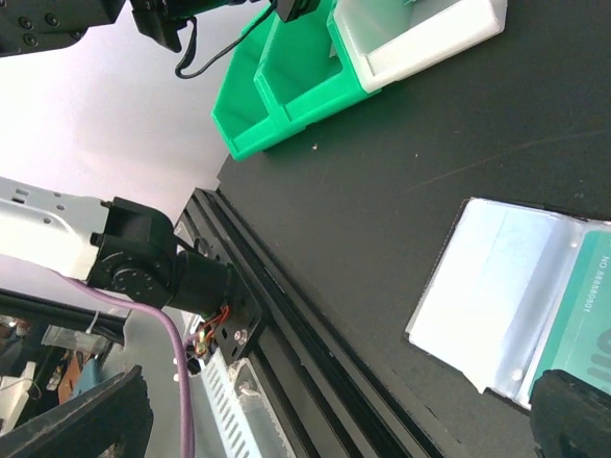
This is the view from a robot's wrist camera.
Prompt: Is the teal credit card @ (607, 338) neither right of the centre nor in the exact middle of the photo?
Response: no

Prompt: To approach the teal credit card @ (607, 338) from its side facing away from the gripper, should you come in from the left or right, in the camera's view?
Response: right

